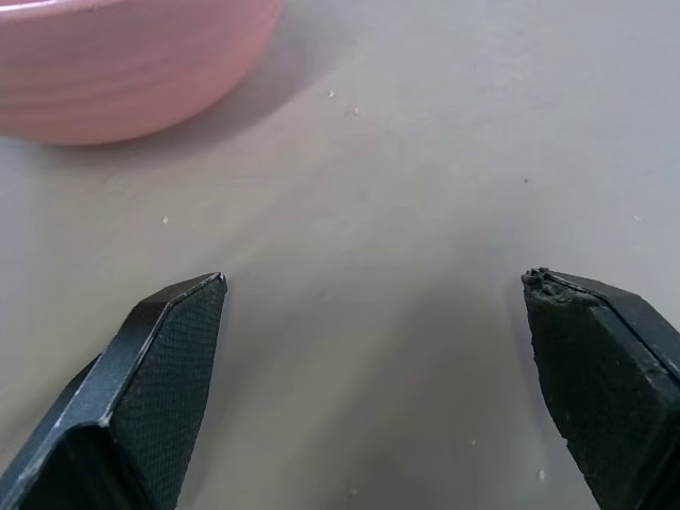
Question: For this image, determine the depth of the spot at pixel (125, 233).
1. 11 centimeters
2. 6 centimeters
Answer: 1

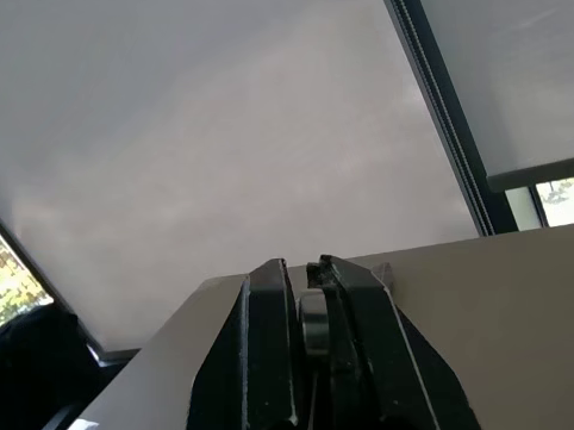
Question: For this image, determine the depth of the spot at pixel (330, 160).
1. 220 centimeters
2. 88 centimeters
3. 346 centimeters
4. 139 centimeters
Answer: 2

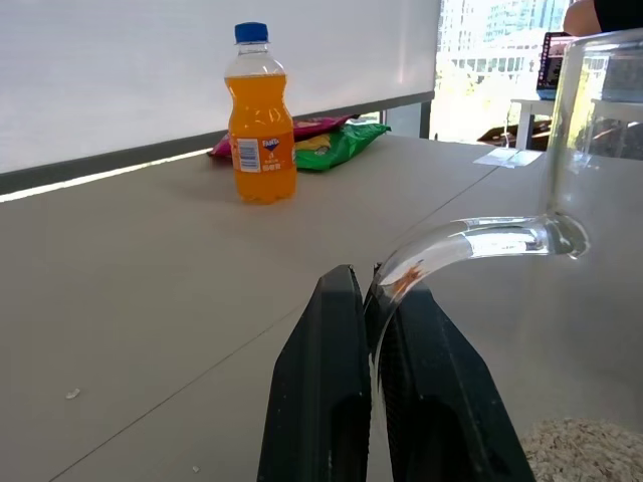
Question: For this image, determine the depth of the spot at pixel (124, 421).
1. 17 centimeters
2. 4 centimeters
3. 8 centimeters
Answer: 1

